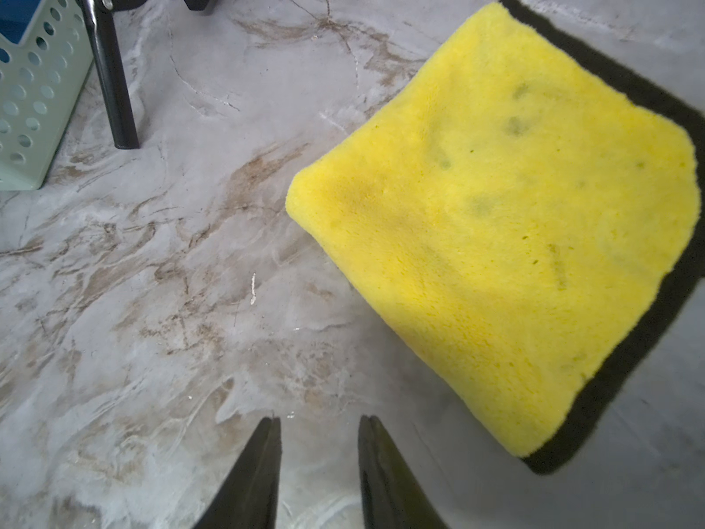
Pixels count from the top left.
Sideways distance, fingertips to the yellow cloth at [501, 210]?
right 0.083 m
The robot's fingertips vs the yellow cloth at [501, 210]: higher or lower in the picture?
lower
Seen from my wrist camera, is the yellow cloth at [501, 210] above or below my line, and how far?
up 0.046 m
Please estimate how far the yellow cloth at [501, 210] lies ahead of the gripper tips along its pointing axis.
roughly 0.071 m
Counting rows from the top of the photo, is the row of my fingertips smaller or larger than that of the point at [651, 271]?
larger
